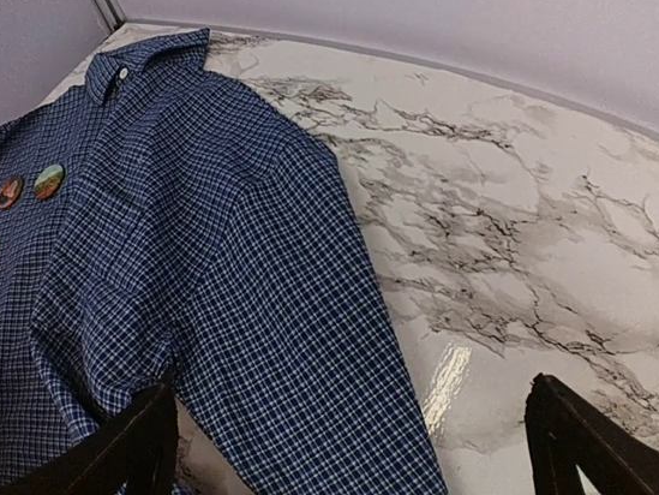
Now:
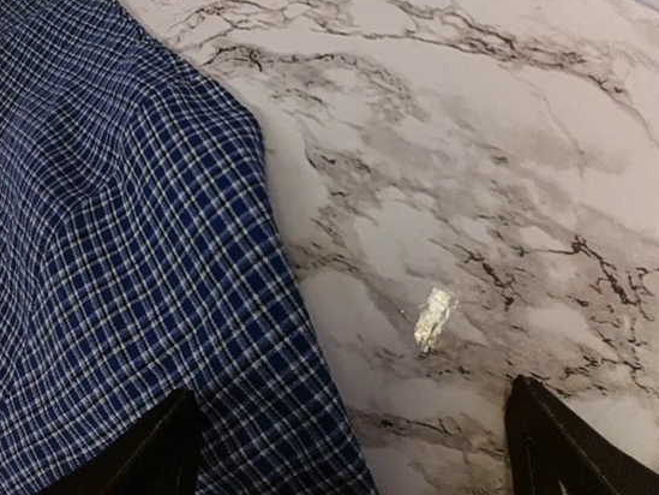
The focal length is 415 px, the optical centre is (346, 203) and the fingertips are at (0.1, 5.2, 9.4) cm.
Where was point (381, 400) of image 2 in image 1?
[395, 272]
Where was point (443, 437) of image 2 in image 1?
[422, 286]
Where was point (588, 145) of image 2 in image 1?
[487, 172]
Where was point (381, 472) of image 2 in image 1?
[397, 302]
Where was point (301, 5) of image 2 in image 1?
[351, 114]
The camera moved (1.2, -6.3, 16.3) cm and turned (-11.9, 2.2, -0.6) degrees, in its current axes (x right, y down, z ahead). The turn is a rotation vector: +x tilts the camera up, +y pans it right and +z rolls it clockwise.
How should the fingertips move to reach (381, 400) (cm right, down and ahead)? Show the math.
Same point in image 1: (395, 272)
Lens distortion: large, but it has little effect on this depth
With the camera's turn undone = (395, 272) rotated by (11.9, -2.2, 0.6) degrees = (378, 185)
Disparity in y = 185 - 400 = -215 px
Pixels from centre = 185 - 203 = -18 px
Depth = (focal length · move down - pixels from centre · move ahead) / disparity = (415 · (-6.3) - (-18) · 16.3) / (-215) = (-2614.5 - (-293.4)) / (-215) = -2321.1 / (-215) = 10.8 cm
Right of the camera ≈ 1.0 cm
Down from the camera ≈ 5.6 cm
From the fingertips = (right, down, depth) - fingertips = (1.0, 5.6, 10.8) - (0.1, 5.2, 9.4) = (0.9, 0.4, 1.4) cm
Would the fingertips close on that exact spot? maybe
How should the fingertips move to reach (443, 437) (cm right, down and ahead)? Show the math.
Same point in image 1: (422, 286)
Lens distortion: too large to triangulate
Depth by eye ≈ 9.5 cm
Right of the camera ≈ 2.5 cm
Down from the camera ≈ 6.2 cm
From the fingertips = (right, down, depth) - fingertips = (2.5, 6.2, 9.5) - (0.1, 5.2, 9.4) = (2.4, 1.0, 0.1) cm
Would the fingertips close on that exact spot? maybe
